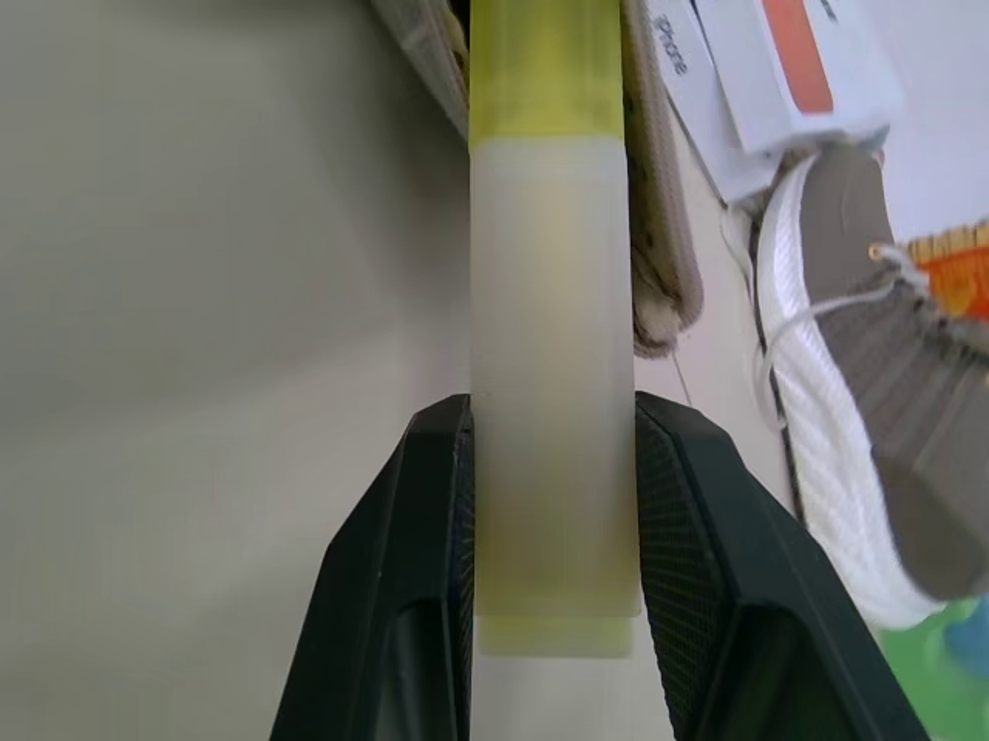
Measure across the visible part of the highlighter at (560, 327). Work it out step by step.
Real size ≈ 2.3 cm
Edges: (473, 329), (631, 327)
Apparent size = sqrt((631 - 473)^2 + (329 - 327)^2) = 158 px
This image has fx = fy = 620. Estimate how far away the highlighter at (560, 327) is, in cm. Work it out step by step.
Depth = focal length * real size / apparent size = 620 * 2.3 / 158 = 9.0 cm
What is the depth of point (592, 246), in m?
0.09
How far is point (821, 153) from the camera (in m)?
0.34
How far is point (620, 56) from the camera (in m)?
0.09
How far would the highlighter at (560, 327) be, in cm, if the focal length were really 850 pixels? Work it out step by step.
Depth = focal length * real size / apparent size = 850 * 2.3 / 158 = 12.4 cm
